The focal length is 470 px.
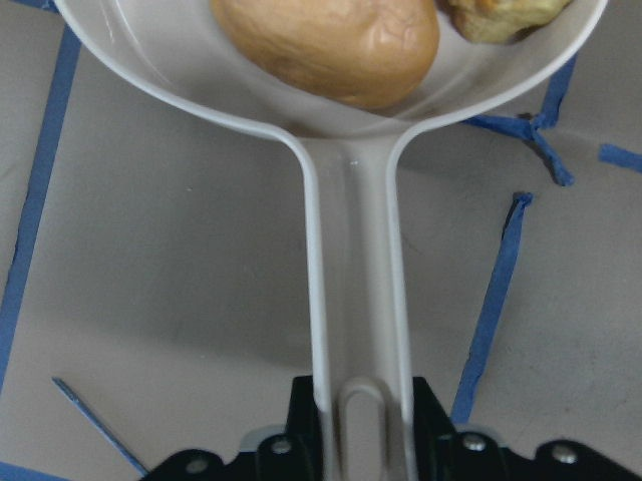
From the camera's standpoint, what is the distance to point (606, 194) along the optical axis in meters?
0.235

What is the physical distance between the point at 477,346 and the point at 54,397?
0.715 ft

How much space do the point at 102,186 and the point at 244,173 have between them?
0.232 feet

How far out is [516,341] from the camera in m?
0.238

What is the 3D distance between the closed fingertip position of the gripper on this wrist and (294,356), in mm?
82

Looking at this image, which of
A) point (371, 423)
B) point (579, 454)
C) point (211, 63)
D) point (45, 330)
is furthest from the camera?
point (45, 330)

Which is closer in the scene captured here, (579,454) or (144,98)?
(579,454)

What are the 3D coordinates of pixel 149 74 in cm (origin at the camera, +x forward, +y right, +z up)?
(19.8, -7.4, 7.2)

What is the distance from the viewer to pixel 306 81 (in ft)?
0.700

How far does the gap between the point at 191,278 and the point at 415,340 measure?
11.8 cm

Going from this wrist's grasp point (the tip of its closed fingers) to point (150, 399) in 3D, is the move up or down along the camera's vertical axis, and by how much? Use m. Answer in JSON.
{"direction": "down", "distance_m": 0.023}

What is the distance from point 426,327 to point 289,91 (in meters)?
0.135

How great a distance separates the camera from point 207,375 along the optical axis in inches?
9.34

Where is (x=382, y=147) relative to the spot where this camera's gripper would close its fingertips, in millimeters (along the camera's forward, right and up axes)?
(1, 8, 90)

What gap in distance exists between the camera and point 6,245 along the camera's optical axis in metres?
0.233

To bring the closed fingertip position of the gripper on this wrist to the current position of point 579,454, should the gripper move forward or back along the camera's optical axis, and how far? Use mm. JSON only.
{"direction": "back", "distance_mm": 54}

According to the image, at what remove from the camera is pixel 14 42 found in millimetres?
228

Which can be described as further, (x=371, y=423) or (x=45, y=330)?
(x=45, y=330)

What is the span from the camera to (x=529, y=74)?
18.8 cm

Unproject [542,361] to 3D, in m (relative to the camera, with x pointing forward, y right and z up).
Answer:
(0.239, 0.112, -0.061)

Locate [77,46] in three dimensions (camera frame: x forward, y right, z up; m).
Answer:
(0.229, -0.121, 0.097)

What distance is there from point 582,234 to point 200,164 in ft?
0.644

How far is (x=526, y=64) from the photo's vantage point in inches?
7.67

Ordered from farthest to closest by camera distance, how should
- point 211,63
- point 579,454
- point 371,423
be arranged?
point 211,63 → point 371,423 → point 579,454

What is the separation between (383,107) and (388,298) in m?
0.106

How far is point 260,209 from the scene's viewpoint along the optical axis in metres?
0.234

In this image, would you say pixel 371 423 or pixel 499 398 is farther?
pixel 499 398
